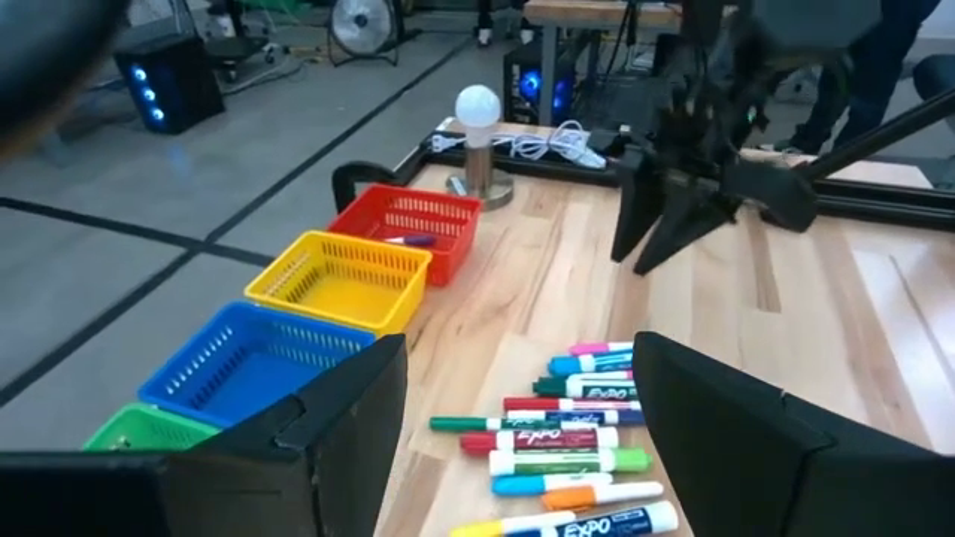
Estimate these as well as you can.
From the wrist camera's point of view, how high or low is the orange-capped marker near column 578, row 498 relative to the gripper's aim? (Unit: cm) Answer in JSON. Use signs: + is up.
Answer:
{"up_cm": -21.2}
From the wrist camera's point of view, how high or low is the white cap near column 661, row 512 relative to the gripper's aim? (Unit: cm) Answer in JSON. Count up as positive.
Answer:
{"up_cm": -20.8}
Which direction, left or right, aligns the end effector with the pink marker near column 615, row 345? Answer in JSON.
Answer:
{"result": "right"}
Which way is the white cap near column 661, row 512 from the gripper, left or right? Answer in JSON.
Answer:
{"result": "right"}
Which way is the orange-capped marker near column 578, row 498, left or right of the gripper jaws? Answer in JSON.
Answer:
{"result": "right"}
